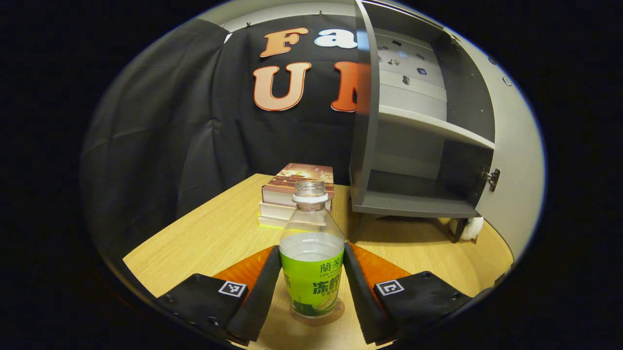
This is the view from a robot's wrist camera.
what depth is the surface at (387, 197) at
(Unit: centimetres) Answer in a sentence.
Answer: The distance between the lens and the surface at (387, 197) is 31.5 cm.
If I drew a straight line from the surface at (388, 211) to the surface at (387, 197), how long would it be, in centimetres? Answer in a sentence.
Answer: A straight line from the surface at (388, 211) to the surface at (387, 197) would be 5.5 cm long.
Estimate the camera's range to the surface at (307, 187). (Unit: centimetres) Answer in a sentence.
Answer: Looking through the camera, the surface at (307, 187) is about 13.5 cm away.
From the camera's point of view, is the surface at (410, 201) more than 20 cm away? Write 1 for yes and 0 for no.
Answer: 1
